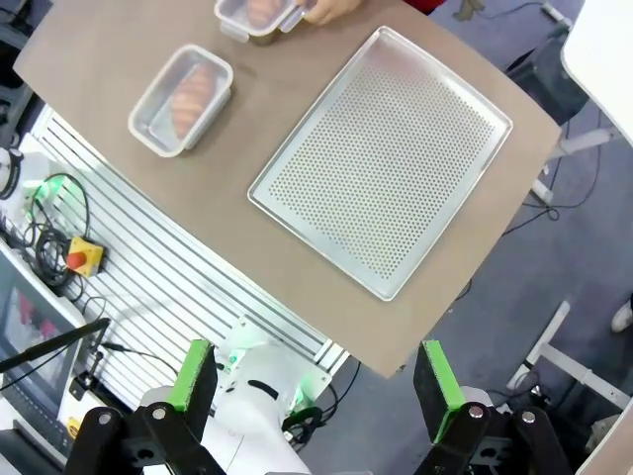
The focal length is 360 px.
(1) Looking at this photo, what's the depth of the emergency-stop box at (x=75, y=255)?
Solution: Around 66.9 cm.
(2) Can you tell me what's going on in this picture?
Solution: A robot gripper with green-lined fingers is above a brown work surface holding a perforated metal tray and clear plastic containers with pinkish-brown items inside, while a person's hand touches one of the containers.
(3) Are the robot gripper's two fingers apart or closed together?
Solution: Spread apart
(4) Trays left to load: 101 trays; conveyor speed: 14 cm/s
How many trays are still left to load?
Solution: There are 101 trays left to load.
(5) What's the z-distance of the open container at (x=180, y=97) from the camera?
Solution: Around 56.1 cm.
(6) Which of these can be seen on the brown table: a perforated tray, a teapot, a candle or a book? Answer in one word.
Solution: Tray
